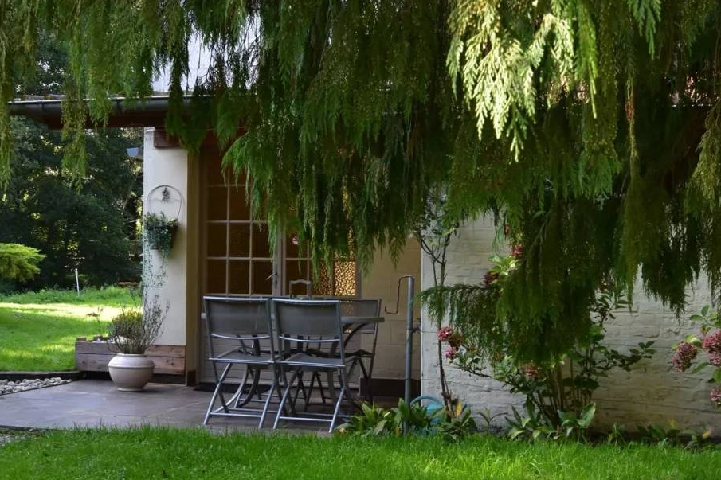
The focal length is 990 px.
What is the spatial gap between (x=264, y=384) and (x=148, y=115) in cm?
254

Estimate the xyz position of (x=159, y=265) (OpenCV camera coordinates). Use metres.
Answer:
(-1.90, 0.24, 9.40)

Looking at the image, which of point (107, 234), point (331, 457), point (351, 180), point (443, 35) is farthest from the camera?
point (107, 234)

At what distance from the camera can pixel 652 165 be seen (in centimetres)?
274

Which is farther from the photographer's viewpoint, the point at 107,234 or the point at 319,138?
the point at 107,234

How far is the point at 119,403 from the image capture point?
798 centimetres

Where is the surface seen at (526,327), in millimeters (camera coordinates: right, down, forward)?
(504, 267, 3032)

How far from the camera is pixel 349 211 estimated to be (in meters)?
3.09

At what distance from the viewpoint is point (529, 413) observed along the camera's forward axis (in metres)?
6.24

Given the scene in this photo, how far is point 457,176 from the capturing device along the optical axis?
2.23 meters

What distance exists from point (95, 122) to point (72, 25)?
24 cm

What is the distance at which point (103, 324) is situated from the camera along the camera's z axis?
55.7 feet

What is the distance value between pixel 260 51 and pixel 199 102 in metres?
0.28

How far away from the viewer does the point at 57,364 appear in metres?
10.7

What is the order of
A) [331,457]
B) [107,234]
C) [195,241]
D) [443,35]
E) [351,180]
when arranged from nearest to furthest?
[443,35] → [351,180] → [331,457] → [195,241] → [107,234]

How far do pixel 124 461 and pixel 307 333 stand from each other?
1.79 meters

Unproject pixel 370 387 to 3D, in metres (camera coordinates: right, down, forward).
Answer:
(0.08, 1.18, 7.97)

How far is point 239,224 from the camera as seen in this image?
30.8 feet

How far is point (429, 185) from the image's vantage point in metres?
2.97

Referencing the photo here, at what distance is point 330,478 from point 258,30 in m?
2.64

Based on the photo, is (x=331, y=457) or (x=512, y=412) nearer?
(x=331, y=457)

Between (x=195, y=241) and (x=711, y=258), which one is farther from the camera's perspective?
(x=195, y=241)

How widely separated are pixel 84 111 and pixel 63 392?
21.6 feet
